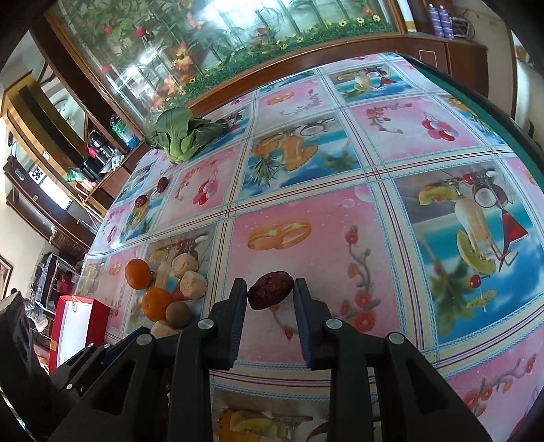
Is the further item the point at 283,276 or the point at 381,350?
the point at 283,276

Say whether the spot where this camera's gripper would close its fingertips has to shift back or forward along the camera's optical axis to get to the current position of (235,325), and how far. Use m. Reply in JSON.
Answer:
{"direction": "back", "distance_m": 0.045}

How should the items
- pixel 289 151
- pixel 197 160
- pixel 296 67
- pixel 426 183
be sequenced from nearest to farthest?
pixel 426 183
pixel 289 151
pixel 197 160
pixel 296 67

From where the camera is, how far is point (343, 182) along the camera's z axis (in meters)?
0.168

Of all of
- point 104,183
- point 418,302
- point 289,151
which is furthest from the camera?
point 104,183

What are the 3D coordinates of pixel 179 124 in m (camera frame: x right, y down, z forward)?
(-0.157, -0.184, 0.310)

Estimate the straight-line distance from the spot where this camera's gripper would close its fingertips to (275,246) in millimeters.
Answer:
41

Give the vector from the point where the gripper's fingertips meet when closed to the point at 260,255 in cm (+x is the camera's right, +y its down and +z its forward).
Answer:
(-0.8, -1.6, 3.4)

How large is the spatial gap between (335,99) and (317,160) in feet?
0.504

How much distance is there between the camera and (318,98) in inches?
11.31

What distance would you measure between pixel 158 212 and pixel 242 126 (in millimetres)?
204

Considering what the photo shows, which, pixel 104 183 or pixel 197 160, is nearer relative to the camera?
pixel 197 160

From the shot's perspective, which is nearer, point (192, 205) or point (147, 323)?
point (147, 323)

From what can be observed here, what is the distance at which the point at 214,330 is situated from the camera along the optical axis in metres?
0.075

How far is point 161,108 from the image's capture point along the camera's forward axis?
1080mm

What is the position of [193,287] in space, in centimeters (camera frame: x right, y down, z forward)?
(-6.2, 4.7, 15.9)

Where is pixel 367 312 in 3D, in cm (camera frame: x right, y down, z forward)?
(5.8, 4.9, 10.6)

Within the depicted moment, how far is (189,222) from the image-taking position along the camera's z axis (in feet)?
0.771

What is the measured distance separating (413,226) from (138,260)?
0.860 feet

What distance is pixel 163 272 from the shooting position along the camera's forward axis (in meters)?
0.208

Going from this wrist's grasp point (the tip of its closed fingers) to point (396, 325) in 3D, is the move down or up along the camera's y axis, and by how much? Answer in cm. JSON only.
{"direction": "down", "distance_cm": 1.8}

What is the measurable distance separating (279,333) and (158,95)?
1.465 metres

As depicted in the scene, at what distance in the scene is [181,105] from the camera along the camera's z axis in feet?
3.489

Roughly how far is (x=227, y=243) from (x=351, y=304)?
11.8cm

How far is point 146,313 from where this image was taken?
15.6 centimetres

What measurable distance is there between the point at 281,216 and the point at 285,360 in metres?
0.113

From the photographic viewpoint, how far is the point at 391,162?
0.515 feet
